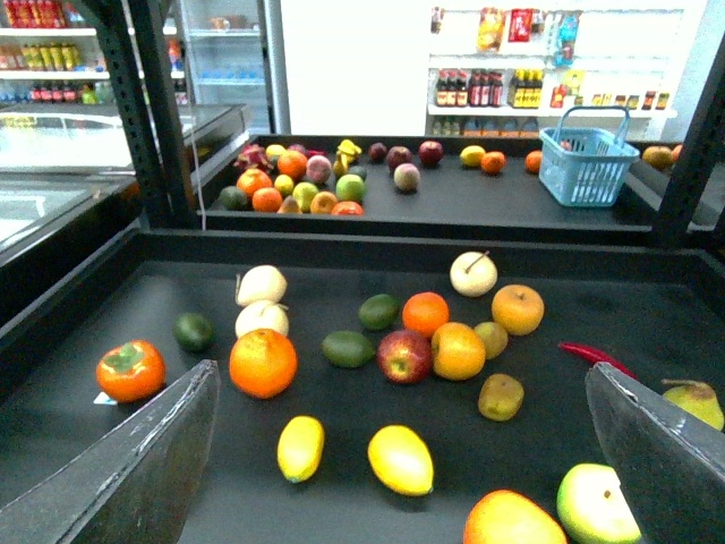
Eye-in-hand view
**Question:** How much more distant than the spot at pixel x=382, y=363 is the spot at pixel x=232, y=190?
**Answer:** The spot at pixel x=232, y=190 is farther by 61.7 centimetres.

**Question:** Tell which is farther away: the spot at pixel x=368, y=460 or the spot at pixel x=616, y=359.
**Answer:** The spot at pixel x=616, y=359 sits farther back.

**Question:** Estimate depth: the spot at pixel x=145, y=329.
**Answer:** Around 81.7 centimetres.

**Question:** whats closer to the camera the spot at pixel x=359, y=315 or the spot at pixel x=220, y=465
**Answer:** Pretty sure it's the spot at pixel x=220, y=465.

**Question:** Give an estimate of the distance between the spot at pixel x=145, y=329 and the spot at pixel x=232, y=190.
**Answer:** About 59.3 centimetres, straight-line.

